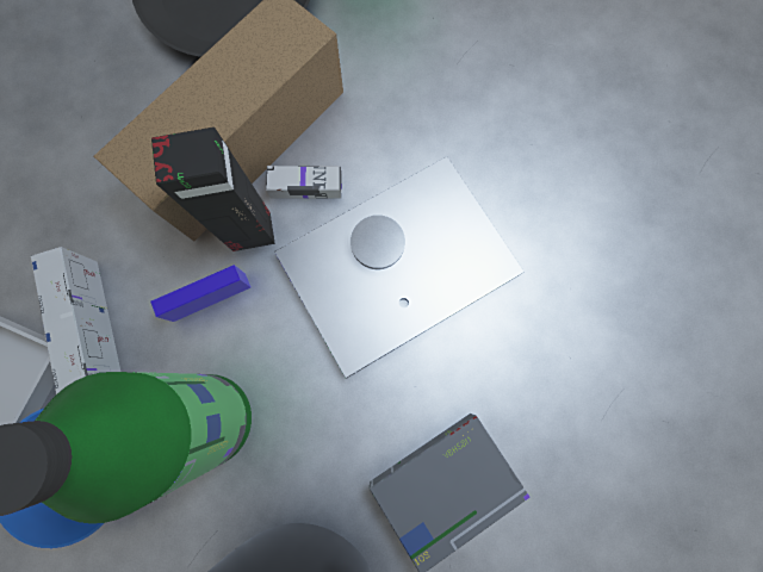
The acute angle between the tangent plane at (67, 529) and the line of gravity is 38°.
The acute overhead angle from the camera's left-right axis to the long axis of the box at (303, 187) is 0°.
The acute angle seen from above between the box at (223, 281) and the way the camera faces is 63°.
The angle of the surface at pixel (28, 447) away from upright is 90°.
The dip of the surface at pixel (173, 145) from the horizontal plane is 0°.
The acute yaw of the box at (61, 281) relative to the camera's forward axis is 20°.
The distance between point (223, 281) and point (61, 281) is 0.11 m.
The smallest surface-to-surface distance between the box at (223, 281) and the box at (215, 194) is 0.02 m.
